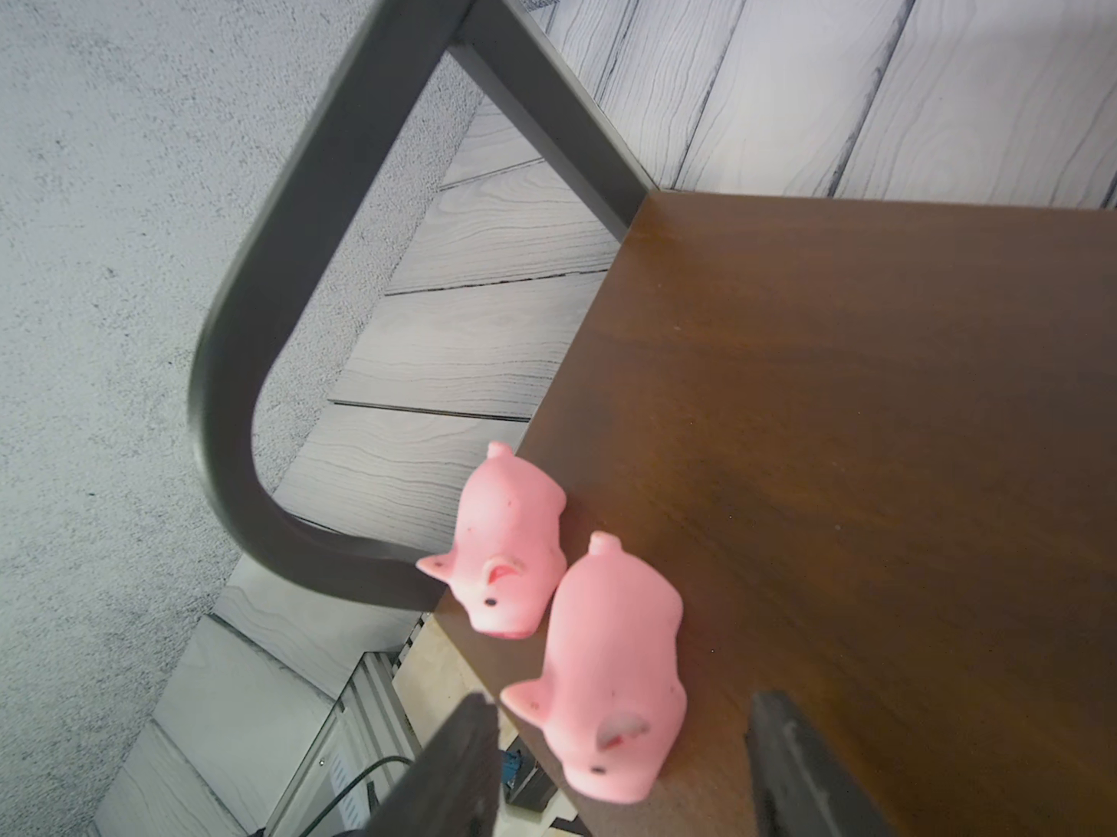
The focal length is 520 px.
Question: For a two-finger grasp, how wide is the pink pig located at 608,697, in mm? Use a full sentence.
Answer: To grasp the pink pig located at 608,697, the gripper must open about 34 millimetres.

